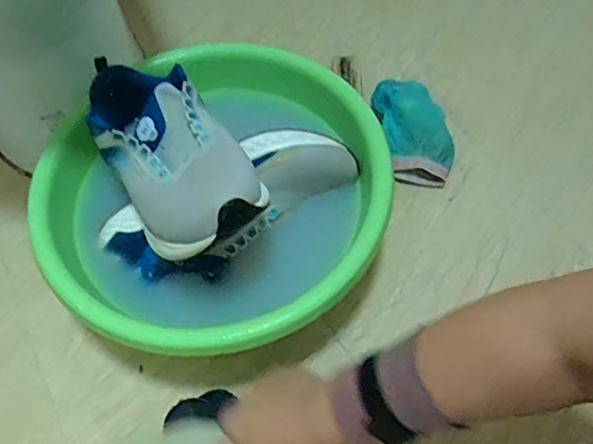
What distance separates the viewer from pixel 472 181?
0.665m

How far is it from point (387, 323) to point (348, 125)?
225mm

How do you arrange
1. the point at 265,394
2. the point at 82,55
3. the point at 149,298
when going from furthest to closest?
the point at 82,55 > the point at 149,298 > the point at 265,394

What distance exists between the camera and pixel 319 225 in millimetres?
584

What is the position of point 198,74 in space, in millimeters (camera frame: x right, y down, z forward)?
(-125, -188, 668)

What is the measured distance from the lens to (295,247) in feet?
1.912

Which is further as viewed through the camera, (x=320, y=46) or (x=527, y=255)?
(x=320, y=46)

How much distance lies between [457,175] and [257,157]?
0.271 metres

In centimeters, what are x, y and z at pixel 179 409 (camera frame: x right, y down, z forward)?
(-12.0, 19.3, 54.0)

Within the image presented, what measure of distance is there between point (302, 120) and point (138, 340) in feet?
1.093

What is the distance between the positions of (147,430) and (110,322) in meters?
0.140

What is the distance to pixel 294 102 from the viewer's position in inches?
25.12

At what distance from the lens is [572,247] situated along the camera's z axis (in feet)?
2.090

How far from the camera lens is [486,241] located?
643 millimetres

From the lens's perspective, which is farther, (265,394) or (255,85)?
(255,85)

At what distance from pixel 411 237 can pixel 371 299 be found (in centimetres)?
9.3

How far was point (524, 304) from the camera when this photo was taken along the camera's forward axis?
1.128ft

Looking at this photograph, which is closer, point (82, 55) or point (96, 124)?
point (96, 124)

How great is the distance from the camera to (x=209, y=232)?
0.416 meters

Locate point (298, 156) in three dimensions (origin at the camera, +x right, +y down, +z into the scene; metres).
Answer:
(0.002, -0.068, 0.551)

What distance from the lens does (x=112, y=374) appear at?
56.5cm

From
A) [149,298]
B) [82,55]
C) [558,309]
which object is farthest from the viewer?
[82,55]

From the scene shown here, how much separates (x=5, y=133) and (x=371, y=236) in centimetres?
49.0
